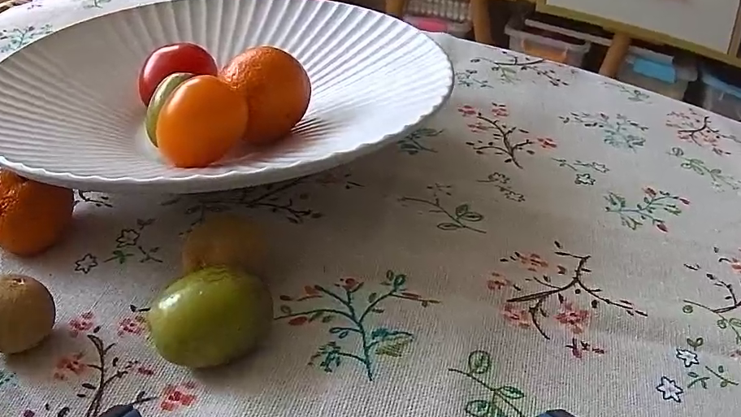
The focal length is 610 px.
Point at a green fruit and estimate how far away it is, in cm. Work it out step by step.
Pixel: (211, 314)
Endpoints: (152, 340), (270, 293)
Apparent size = √((270 - 152)² + (340 - 293)²) = 127 px
Real size ≈ 3.5 cm
Depth = focal length × real size / apparent size = 610 × 3.5 / 127 = 16.8 cm
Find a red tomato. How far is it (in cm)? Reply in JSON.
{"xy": [184, 58], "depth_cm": 25.9}
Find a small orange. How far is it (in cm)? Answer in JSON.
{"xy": [26, 216], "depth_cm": 19.4}
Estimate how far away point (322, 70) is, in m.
0.287
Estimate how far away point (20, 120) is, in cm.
22.2
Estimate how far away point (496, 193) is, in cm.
24.1
